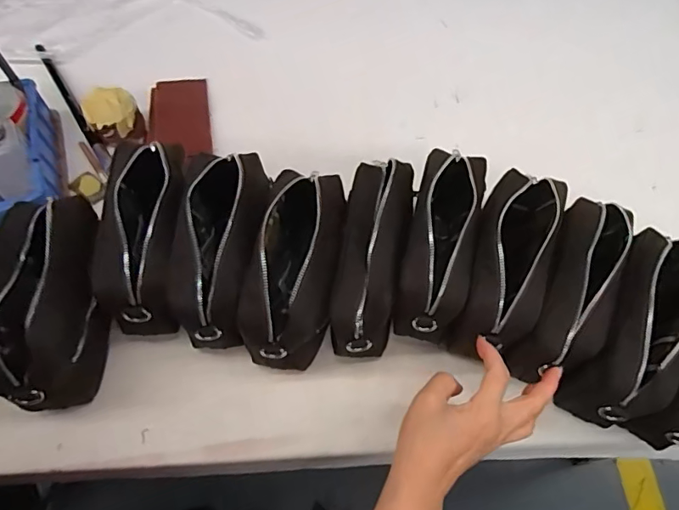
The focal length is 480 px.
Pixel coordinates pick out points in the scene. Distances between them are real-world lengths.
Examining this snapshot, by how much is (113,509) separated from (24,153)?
34.57 inches

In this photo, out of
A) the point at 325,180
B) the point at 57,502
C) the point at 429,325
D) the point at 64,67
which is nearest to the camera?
the point at 429,325

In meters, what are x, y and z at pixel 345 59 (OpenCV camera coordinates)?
(0.011, -0.301, 0.735)

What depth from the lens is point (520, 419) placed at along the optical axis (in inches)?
15.19

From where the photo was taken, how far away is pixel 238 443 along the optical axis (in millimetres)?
470

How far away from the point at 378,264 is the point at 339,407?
6.09 inches

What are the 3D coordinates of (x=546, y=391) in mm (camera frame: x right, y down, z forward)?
(176, 116, 392)

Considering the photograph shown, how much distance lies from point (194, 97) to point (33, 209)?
0.288 meters

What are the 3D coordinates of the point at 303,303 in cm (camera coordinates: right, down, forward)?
(-3.1, 4.2, 42.2)

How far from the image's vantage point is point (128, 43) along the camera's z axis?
0.751m

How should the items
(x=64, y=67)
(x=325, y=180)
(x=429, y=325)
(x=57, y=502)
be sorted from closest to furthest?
(x=429, y=325), (x=325, y=180), (x=64, y=67), (x=57, y=502)

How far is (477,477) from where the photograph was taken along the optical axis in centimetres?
117.8

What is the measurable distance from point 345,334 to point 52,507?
3.316 feet

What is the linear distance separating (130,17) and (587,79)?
71.9 cm

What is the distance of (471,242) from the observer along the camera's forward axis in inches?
18.11

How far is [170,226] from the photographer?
1.563 ft

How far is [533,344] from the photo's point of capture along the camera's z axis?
16.64 inches

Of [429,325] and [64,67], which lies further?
[64,67]

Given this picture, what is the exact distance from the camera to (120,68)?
28.87 inches

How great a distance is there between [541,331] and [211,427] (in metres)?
0.328

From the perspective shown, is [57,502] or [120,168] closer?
[120,168]

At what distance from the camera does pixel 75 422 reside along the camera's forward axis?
0.490 m
